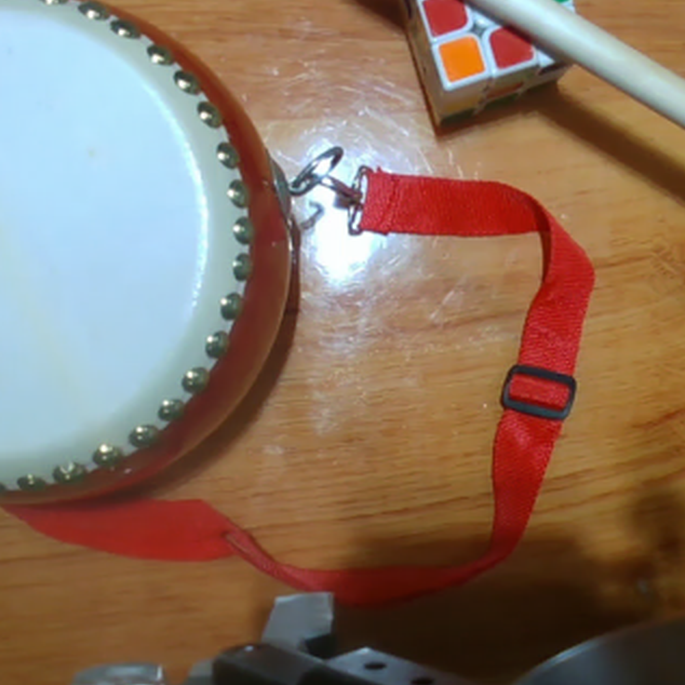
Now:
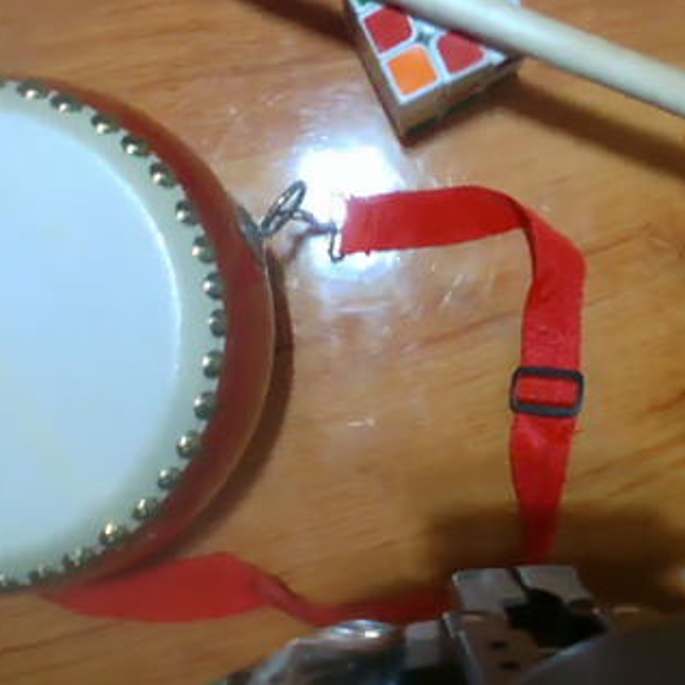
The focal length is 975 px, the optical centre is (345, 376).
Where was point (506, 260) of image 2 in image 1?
[519, 260]
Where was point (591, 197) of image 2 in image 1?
[609, 212]
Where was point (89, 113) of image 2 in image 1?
[146, 42]
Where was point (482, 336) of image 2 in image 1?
[484, 330]
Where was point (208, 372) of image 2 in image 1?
[225, 313]
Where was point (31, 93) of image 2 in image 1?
[92, 14]
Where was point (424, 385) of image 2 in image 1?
[420, 369]
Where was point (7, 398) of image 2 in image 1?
[24, 306]
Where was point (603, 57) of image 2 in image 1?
[649, 74]
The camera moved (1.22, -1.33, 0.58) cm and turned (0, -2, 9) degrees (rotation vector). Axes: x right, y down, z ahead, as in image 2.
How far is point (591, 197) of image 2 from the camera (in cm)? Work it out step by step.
Same point in image 1: (609, 212)
Lens distortion: small
With the camera's turn undone = (609, 212) rotated by (0, 2, -9) degrees = (616, 168)
Shift in y = 168 - 197 = -29 px
Pixels from centre = 168 - 376 = -208 px
Depth = (focal length × move down - pixels from centre × move ahead) / shift = (975 × (-1.33) - (-208) × 0.58) / (-29) = (-1296.75 - (-120.64)) / (-29) = -1176.11 / (-29) = 40.6 cm
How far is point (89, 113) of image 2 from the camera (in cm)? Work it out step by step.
Same point in image 1: (146, 42)
Lens distortion: small
With the camera's turn undone = (146, 42) rotated by (0, 2, -9) degrees = (132, 77)
Shift in x = 132 - 89 = 43 px
Pixels from centre = 132 - 345 = -213 px
Depth = (focal length × move right - pixels from centre × move ahead) / shift = (975 × 1.22 - (-213) × 0.58) / 43 = (1189.5 - (-123.54)) / 43 = 1313.04 / 43 = 30.5 cm
